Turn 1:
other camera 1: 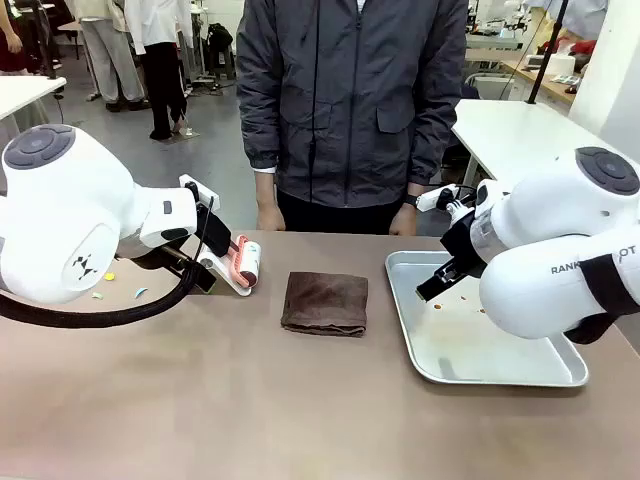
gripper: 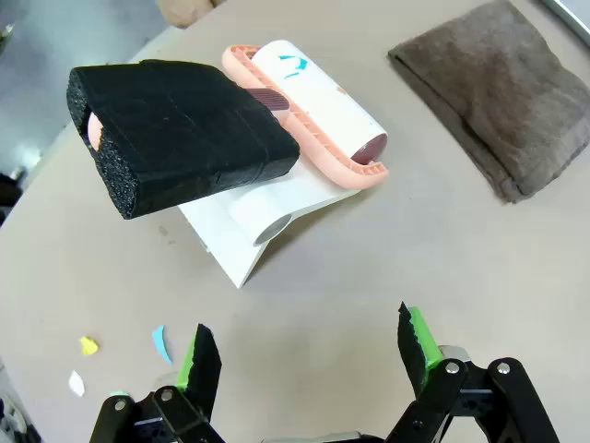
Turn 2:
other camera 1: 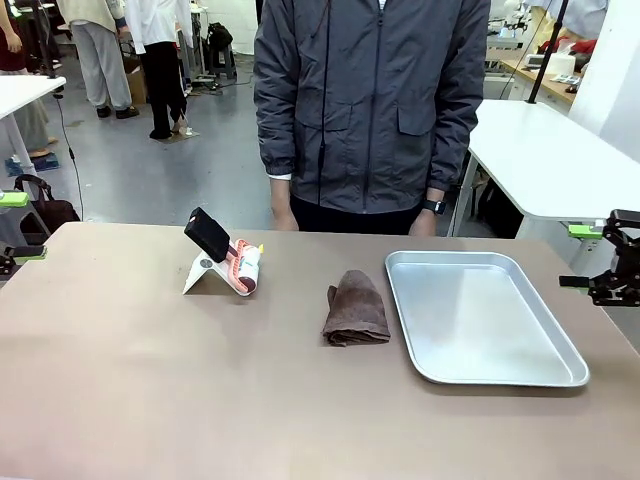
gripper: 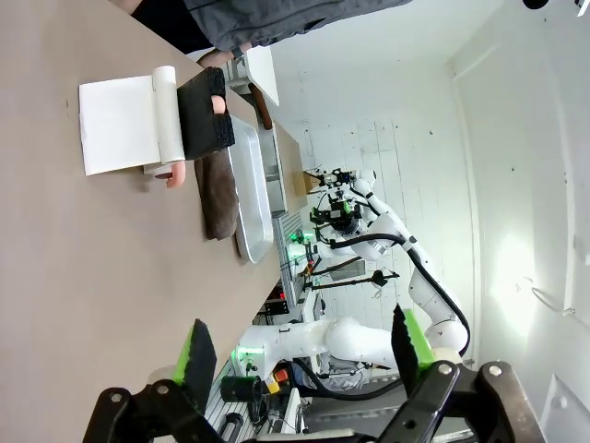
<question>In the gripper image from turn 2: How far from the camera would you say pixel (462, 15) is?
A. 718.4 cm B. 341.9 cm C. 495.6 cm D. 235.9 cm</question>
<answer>D</answer>
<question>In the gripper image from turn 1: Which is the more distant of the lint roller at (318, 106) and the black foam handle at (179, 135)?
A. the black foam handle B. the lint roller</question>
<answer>B</answer>
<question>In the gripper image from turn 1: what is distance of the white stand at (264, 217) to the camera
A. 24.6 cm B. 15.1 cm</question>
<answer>B</answer>
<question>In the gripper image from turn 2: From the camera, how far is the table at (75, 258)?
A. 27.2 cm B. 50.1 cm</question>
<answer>A</answer>
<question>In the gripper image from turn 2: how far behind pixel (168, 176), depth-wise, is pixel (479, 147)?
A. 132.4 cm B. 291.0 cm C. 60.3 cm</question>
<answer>B</answer>
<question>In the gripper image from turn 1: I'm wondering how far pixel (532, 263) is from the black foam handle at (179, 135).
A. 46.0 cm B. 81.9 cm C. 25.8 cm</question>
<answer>C</answer>
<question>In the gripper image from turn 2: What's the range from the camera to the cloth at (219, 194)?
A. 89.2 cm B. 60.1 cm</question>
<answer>B</answer>
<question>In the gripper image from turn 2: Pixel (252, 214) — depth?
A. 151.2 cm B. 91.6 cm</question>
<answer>B</answer>
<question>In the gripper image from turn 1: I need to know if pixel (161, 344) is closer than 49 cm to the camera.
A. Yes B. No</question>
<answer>A</answer>
